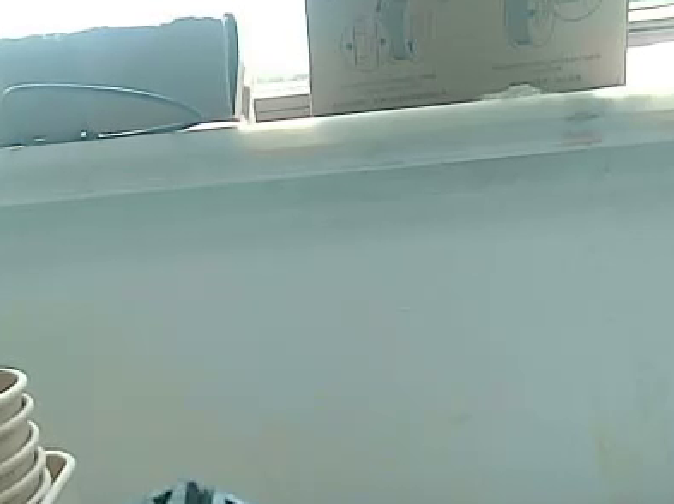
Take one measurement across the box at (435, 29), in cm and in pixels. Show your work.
Actual span ~ 18.8 cm
Endpoints: (307, 29), (626, 29)
Span in the image = 626 - 307 = 319 px
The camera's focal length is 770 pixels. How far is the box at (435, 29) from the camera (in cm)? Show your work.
Depth = focal length * actual span / span in the image = 770 * 18.8 / 319 = 45.4 cm
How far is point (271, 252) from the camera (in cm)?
46.5
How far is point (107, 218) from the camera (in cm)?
46.2
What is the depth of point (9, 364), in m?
0.485
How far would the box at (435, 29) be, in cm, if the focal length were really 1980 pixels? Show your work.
Depth = focal length * actual span / span in the image = 1980 * 18.8 / 319 = 116.7 cm
